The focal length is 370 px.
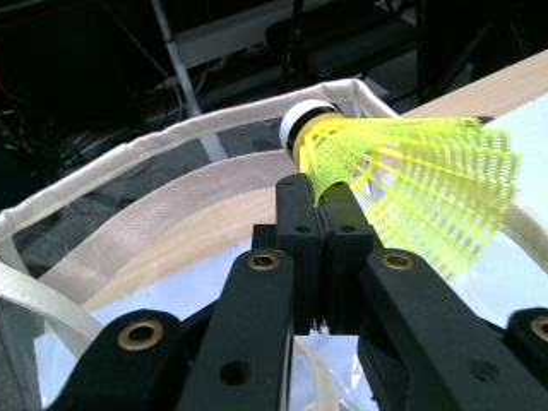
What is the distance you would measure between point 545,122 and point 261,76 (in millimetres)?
1667

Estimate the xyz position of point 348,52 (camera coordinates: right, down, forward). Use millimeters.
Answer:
(220, -452, 1088)

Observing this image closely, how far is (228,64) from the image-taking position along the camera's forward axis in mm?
2072

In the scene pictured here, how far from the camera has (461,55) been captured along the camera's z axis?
1.361m

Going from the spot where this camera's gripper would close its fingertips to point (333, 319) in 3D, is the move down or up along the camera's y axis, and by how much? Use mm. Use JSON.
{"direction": "down", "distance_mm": 25}

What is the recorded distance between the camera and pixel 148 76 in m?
1.812

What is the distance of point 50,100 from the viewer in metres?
1.631

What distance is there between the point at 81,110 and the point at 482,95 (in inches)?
64.11

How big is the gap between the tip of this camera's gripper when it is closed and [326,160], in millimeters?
17

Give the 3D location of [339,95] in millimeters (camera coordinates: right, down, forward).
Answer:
(30, -50, 166)

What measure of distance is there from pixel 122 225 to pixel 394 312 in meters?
0.178

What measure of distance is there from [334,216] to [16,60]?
1846mm

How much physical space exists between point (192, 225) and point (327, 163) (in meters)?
0.318

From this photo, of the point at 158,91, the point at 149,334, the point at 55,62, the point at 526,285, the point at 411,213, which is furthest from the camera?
the point at 158,91

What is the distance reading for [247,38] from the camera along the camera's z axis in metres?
1.568

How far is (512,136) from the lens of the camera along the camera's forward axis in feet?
1.350

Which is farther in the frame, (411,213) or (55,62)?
(55,62)

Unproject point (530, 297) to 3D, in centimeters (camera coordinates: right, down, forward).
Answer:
(20.4, 7.3, 28.8)

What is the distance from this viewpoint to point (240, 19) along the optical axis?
4.999 ft

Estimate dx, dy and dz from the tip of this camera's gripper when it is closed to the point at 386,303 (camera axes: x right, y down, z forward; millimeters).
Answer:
(7, 16, -46)

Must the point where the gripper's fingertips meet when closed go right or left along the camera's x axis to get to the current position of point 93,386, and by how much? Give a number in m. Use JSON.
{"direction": "left", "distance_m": 0.038}

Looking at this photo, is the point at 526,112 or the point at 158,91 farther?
the point at 158,91

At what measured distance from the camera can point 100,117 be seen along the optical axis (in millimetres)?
1655

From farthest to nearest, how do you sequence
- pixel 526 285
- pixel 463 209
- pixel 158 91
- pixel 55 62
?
pixel 158 91, pixel 55 62, pixel 526 285, pixel 463 209

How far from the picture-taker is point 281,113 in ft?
0.584

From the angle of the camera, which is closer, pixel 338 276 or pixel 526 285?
pixel 338 276

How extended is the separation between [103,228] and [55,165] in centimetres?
168.2
